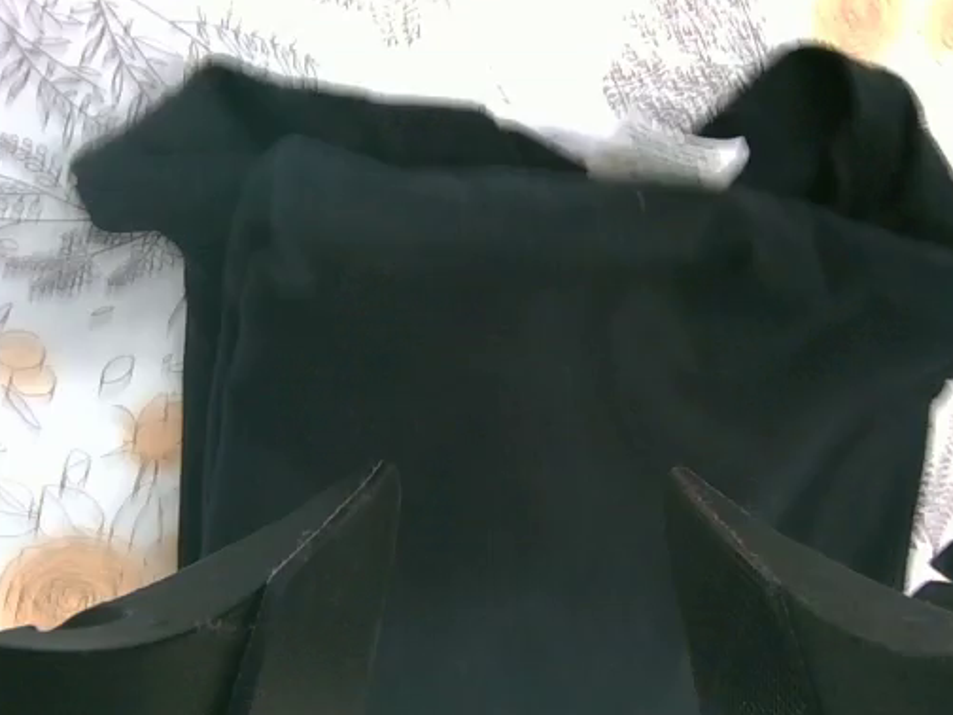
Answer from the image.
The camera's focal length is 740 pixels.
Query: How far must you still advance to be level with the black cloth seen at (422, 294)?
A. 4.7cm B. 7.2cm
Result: A
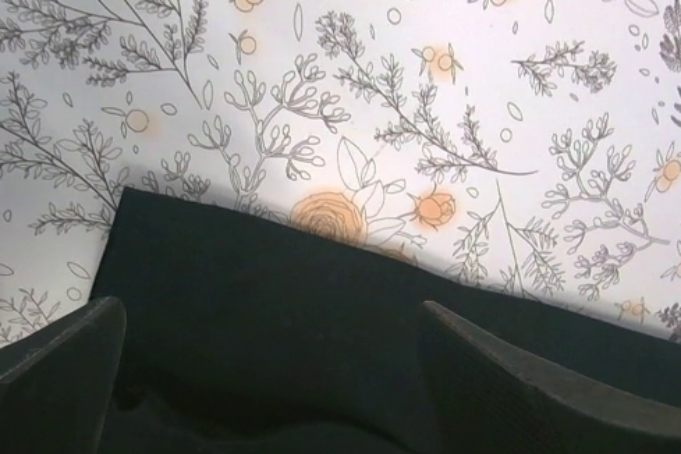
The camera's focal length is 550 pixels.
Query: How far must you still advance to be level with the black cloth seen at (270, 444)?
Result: 2.0cm
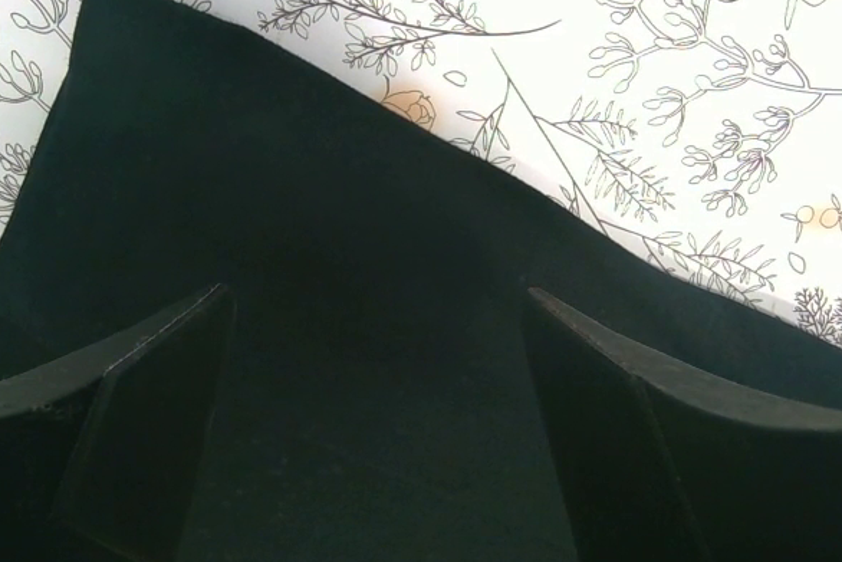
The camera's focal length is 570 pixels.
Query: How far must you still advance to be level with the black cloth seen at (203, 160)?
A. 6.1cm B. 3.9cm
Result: B
